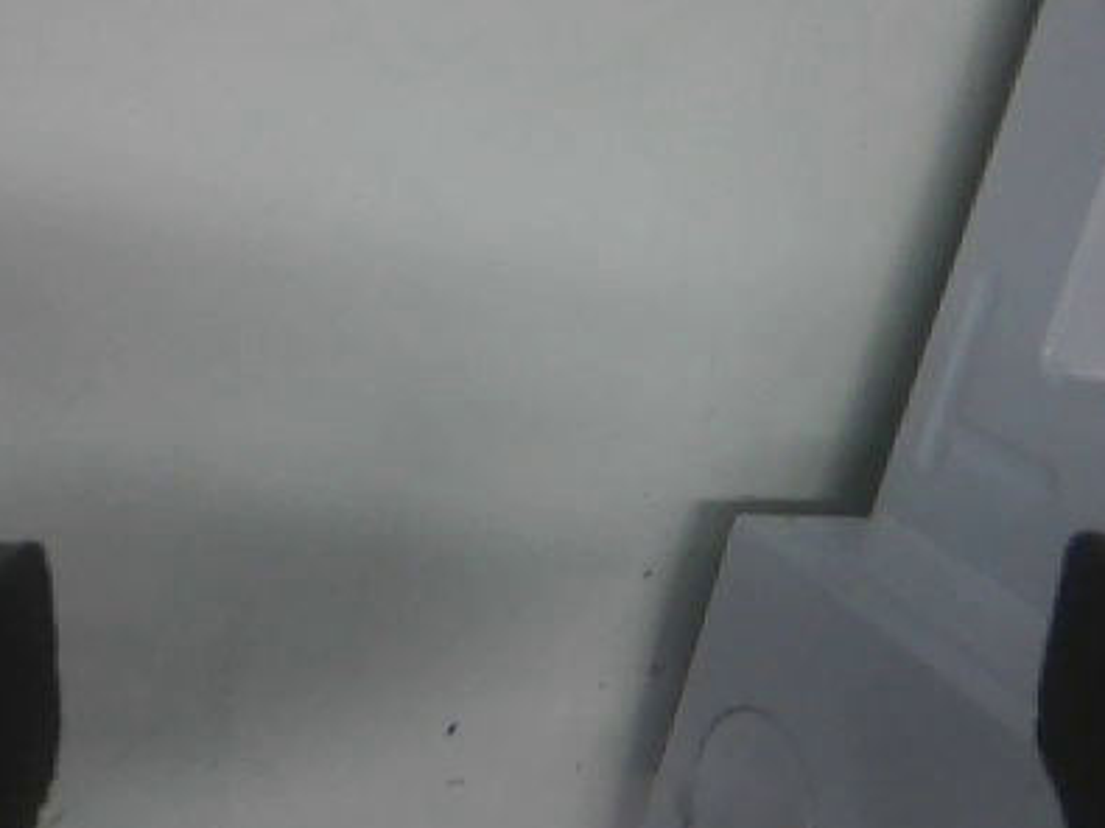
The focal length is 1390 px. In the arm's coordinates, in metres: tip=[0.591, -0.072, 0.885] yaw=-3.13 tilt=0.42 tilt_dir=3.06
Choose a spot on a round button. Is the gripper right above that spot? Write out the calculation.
Round button: at (742, 812)
Spot straight below the gripper: (213, 178)
Offset right in the picture ≈ 0.077 m
Offset up in the picture ≈ -0.118 m
Picture right, in the arm's axes = (cos(yaw), sin(yaw)) = (cos(-3.13), sin(-3.13)) = (-1.000, -0.012)
Picture up, in the arm's axes = (-sin(yaw), cos(yaw)) = (0.012, -1.000)
Move = offset right * picture right + offset up * picture up = 0.077 * (-1.000, -0.012) + (-0.118) * (0.012, -1.000) = (-0.078, 0.117) m
Target = tip + move = (0.591, -0.072) + (-0.078, 0.117) = (0.513, 0.045) m
Distance to move = sqrt((-0.078)^2 + 0.117^2) = 0.141 m
Lined up (within 0.02 m)? 0.141 >= 0.02, so no
